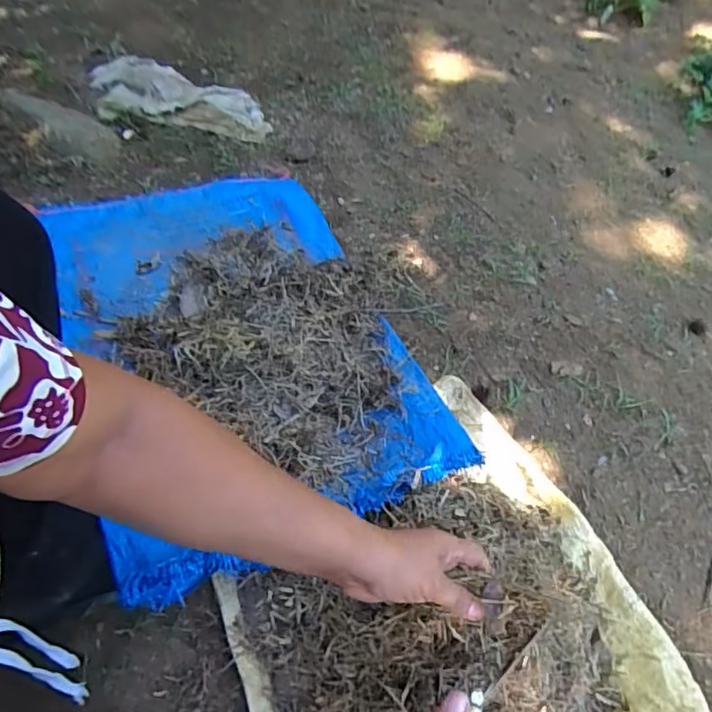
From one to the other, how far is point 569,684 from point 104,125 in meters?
1.28

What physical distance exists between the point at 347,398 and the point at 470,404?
182 millimetres

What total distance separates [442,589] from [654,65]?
194.7 centimetres

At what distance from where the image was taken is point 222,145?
1.26 metres

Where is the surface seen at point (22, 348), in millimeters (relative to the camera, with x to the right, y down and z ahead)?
(-165, -4, 283)

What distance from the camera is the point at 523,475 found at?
77.5 centimetres

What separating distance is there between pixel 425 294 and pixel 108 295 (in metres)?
0.52

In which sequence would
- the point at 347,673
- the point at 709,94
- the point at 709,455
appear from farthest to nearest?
the point at 709,94, the point at 709,455, the point at 347,673

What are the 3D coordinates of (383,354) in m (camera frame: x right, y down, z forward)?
(0.043, -0.003, 0.888)

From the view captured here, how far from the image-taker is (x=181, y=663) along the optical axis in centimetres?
60.5

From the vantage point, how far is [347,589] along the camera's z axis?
0.43 m

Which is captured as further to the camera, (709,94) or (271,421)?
(709,94)

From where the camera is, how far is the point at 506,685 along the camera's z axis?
50.9 cm

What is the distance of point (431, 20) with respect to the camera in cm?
185.7

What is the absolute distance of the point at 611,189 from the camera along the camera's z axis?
1259 mm

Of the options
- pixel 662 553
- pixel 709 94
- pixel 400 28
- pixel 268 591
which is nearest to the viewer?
pixel 268 591

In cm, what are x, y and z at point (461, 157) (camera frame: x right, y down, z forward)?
(23.3, -44.0, 126.6)

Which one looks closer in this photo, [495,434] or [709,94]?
[495,434]

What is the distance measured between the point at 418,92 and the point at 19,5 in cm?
116.6

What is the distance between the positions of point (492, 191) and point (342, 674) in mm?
964

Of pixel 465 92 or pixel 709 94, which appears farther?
pixel 709 94

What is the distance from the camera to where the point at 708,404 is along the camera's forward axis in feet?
2.92

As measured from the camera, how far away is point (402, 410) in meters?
0.80
